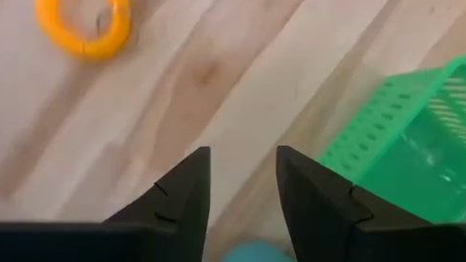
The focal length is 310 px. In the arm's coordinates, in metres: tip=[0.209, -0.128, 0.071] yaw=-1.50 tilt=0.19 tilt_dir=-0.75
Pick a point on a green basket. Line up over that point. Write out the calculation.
Green basket: pixel (424, 148)
Where the gripper would land: (215, 104)
Gap right in the image ≈ 0.154 m
Gap up in the image ≈ -0.038 m
Image right, in the arm's axes = (cos(yaw), sin(yaw)) = (cos(-1.50), sin(-1.50)) = (0.071, -0.997)
Image up, in the arm's axes = (-sin(yaw), cos(yaw)) = (0.997, 0.071)
Move = gap right · image right + gap up · image up = 0.154 · (0.071, -0.997) + (-0.038) · (0.997, 0.071) = (-0.027, -0.156) m
New position = tip + move = (0.209, -0.128) + (-0.027, -0.156) = (0.182, -0.284) m
Length of the move = √((-0.027)² + (-0.156)²) = 0.158 m
Lined up before the move (within 0.02 m)? 0.158 ≥ 0.02, so no
